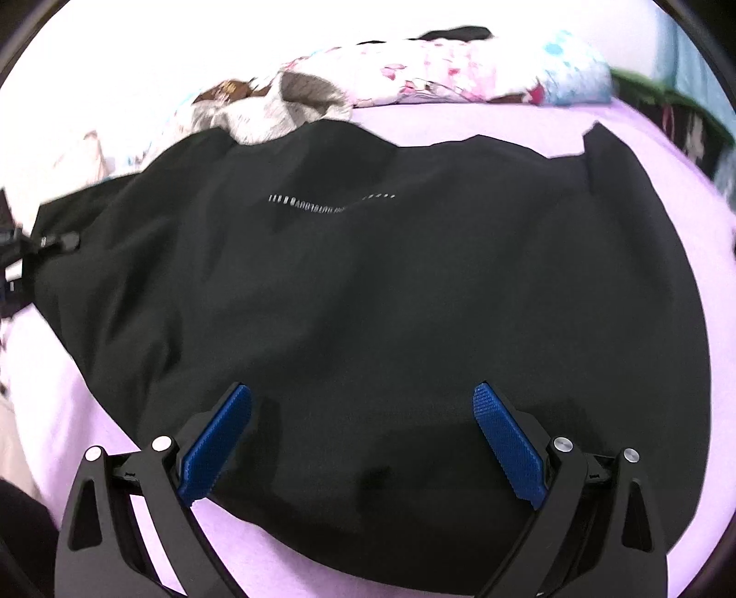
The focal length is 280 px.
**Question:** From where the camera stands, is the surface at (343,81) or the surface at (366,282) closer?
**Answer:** surface at (366,282)

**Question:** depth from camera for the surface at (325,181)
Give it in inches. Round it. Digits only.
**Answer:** 9

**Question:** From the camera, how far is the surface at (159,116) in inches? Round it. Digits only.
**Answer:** 30

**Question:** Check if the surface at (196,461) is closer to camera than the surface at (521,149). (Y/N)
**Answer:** Y.

